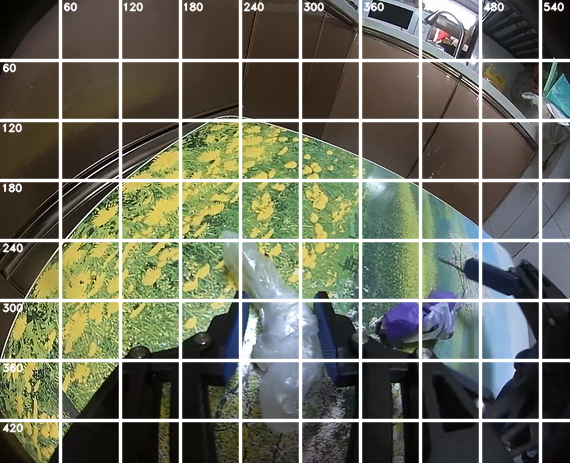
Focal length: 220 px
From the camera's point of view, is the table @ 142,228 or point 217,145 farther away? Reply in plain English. Of point 217,145 and the table @ 142,228, the more remote from the camera is point 217,145.
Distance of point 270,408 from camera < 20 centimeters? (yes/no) Yes.
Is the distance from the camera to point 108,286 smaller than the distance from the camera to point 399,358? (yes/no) No.
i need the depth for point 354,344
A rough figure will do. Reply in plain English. The camera sees point 354,344 at a depth of 7 centimeters.
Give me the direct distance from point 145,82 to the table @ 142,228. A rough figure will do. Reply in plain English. The estimated distance from the table @ 142,228 to point 145,82 is 24 centimeters.
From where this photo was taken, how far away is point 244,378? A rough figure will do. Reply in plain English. Point 244,378 appears at a camera distance of 10 centimeters.
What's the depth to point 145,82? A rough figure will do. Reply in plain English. Point 145,82 appears at a camera distance of 21 centimeters.
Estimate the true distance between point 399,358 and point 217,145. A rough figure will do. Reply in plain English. Taking depth into account, point 399,358 and point 217,145 are 26 centimeters apart.
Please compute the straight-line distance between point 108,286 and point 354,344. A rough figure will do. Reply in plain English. The straight-line distance between point 108,286 and point 354,344 is 15 centimeters.
